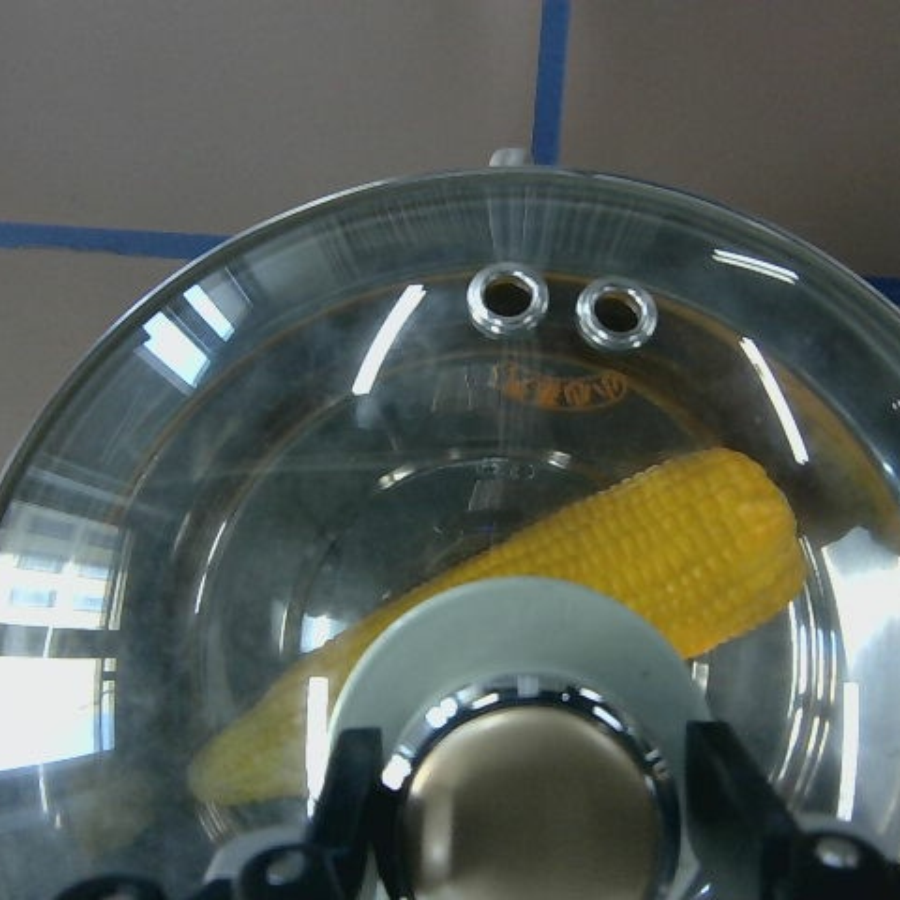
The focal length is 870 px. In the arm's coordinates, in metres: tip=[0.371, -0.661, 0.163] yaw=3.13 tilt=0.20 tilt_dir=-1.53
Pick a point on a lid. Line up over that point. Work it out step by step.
Lid: at (323, 385)
Where the gripper would land: (533, 770)
Error right in the picture ≈ -0.049 m
Error up in the picture ≈ 0.082 m
Picture right, in the arm's axes = (cos(yaw), sin(yaw)) = (cos(3.13), sin(3.13)) = (-1.000, 0.012)
Picture up, in the arm's axes = (-sin(yaw), cos(yaw)) = (-0.012, -1.000)
Move = error right × picture right + error up × picture up = -0.049 × (-1.000, 0.012) + 0.082 × (-0.012, -1.000) = (0.048, -0.083) m
New position = tip + move = (0.371, -0.661) + (0.048, -0.083) = (0.419, -0.744) m
Distance to move = √(0.048² + (-0.083)²) = 0.096 m
Already lined up (within 0.02 m)? 0.096 ≥ 0.02, so no
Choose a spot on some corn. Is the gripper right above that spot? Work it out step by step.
Corn: at (690, 542)
Where the gripper would land: (533, 770)
Error right in the picture ≈ 0.046 m
Error up in the picture ≈ 0.041 m
Picture right, in the arm's axes = (cos(yaw), sin(yaw)) = (cos(3.13), sin(3.13)) = (-1.000, 0.012)
Picture up, in the arm's axes = (-sin(yaw), cos(yaw)) = (-0.012, -1.000)
Move = error right × picture right + error up × picture up = 0.046 × (-1.000, 0.012) + 0.041 × (-0.012, -1.000) = (-0.046, -0.040) m
New position = tip + move = (0.371, -0.661) + (-0.046, -0.040) = (0.325, -0.701) m
Distance to move = √((-0.046)² + (-0.040)²) = 0.061 m
Lined up (within 0.02 m)? 0.061 ≥ 0.02, so no
